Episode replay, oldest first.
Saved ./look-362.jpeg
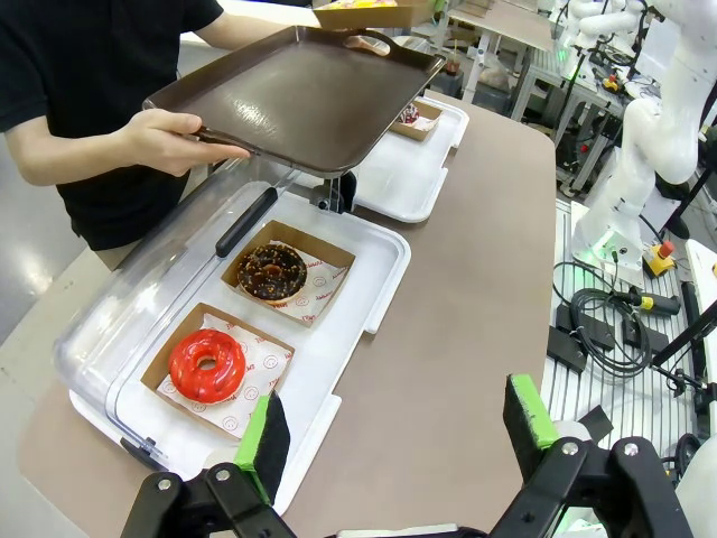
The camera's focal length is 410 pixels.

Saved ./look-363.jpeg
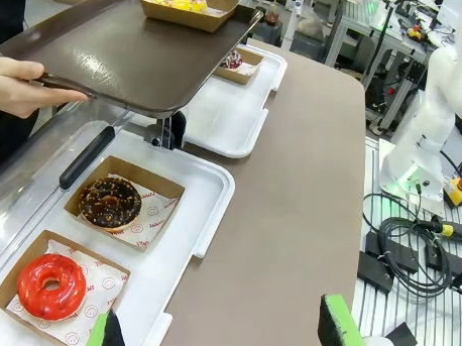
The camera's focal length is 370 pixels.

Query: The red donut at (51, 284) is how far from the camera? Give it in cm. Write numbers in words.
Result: forty-five centimetres
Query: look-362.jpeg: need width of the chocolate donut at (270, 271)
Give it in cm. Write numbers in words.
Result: nine centimetres
